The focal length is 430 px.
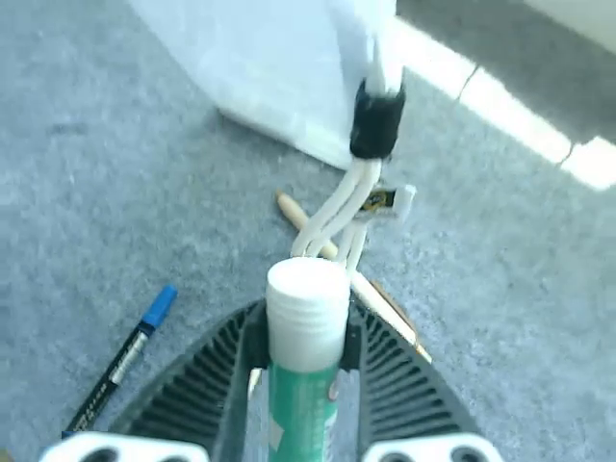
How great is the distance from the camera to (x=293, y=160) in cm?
31.9

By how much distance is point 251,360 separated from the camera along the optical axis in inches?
4.36

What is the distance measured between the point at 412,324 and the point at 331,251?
0.221 feet

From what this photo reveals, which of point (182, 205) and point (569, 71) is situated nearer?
point (182, 205)

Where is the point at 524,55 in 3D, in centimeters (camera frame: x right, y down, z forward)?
(17.8, -15.3, 38.0)

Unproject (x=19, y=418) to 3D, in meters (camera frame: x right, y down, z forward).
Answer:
(-0.164, 0.102, 0.235)

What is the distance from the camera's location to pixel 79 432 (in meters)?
0.23

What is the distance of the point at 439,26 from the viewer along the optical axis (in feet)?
1.27

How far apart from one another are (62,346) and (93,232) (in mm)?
74

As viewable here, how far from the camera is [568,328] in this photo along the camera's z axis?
10.87 inches

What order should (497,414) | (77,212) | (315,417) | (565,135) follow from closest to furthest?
1. (315,417)
2. (497,414)
3. (77,212)
4. (565,135)

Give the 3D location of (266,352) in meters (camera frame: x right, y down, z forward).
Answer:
(-0.014, 0.033, 0.118)

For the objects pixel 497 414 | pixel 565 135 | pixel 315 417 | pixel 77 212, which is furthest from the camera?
pixel 565 135

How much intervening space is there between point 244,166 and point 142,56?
0.14m

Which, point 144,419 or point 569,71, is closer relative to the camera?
point 144,419

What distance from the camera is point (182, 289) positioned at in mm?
272

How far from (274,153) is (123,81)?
0.444 feet

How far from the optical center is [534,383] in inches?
10.23

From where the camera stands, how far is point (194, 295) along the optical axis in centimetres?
27.1

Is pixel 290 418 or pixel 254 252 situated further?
pixel 254 252

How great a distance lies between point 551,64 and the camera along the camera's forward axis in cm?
37.7

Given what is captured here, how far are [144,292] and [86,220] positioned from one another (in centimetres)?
6.7

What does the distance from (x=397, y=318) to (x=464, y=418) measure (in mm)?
183
